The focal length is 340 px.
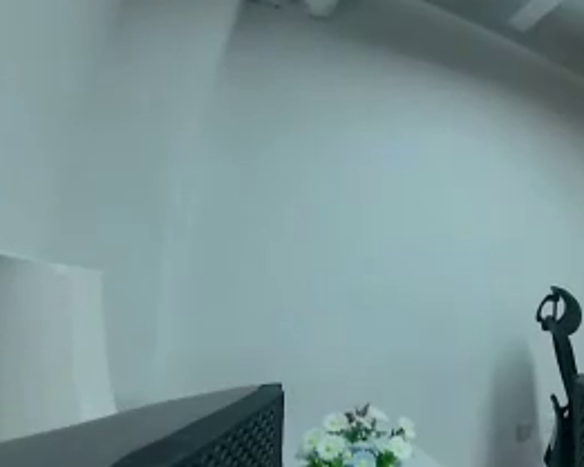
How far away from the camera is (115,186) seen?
1033mm

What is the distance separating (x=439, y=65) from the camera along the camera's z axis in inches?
57.24

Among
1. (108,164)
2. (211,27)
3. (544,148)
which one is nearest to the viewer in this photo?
(108,164)

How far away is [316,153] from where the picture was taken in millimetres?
1339

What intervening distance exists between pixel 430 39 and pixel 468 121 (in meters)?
0.497

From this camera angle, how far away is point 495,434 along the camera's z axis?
1232 millimetres

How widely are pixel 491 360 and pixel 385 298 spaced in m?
0.594

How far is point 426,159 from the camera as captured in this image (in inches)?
54.34

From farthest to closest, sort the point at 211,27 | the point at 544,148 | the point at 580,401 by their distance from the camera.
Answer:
1. the point at 544,148
2. the point at 211,27
3. the point at 580,401

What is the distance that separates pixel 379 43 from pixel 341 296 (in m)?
1.175

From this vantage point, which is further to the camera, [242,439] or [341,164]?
[341,164]

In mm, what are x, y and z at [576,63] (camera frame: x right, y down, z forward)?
(1748, -1128, 1477)

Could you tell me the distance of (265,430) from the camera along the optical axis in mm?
86

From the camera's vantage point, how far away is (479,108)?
4.749 ft

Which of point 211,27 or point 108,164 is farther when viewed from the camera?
point 211,27

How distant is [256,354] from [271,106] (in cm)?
93.9

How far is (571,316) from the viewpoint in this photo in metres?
0.861

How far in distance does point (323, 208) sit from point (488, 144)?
0.906m

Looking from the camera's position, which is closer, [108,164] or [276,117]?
[108,164]

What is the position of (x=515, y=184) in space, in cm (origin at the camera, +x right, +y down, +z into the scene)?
(109.6, -24.2, 141.2)

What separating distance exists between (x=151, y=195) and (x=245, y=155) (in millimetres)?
402

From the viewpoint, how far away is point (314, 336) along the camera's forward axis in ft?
4.090

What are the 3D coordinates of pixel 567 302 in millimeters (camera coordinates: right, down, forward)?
(927, 272, 902)
